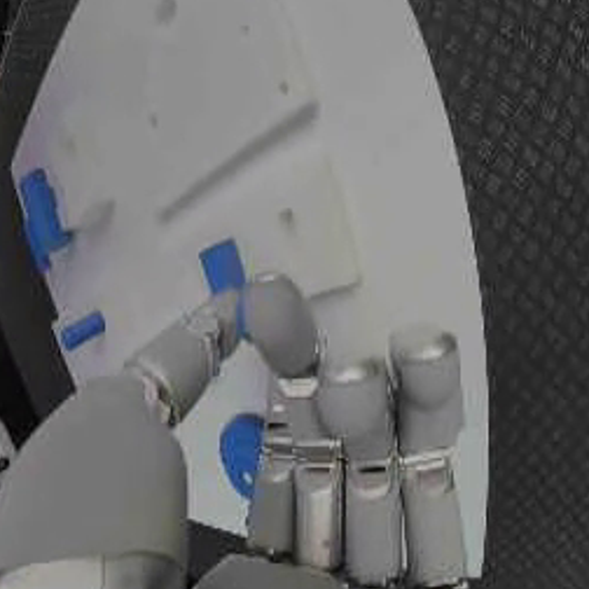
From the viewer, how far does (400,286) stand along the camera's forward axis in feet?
0.477

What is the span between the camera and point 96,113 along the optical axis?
18.3 cm

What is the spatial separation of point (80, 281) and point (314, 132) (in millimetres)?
241

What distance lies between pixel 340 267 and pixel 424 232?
0.040 metres

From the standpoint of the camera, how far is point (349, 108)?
136mm

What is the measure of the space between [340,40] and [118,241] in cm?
18.5

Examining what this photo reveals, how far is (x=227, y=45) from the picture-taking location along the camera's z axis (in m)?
0.140

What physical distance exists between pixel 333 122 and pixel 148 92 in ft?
0.360

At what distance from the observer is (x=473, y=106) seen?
0.118m

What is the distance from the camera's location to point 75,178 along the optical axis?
8.01 inches

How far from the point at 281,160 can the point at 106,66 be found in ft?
0.454

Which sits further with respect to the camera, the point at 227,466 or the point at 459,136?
the point at 227,466

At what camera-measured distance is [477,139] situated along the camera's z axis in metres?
0.121

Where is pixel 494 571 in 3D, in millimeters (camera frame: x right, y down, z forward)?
(145, 139, 157)

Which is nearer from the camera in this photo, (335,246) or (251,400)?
(335,246)

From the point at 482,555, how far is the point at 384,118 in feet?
0.684

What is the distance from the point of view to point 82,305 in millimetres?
261

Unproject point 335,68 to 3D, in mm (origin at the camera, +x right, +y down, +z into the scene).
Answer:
(20, -82, 134)

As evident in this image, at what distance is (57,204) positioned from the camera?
0.223 meters

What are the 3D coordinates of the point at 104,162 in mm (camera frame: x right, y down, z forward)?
(-130, -81, 193)

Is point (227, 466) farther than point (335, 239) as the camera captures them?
Yes
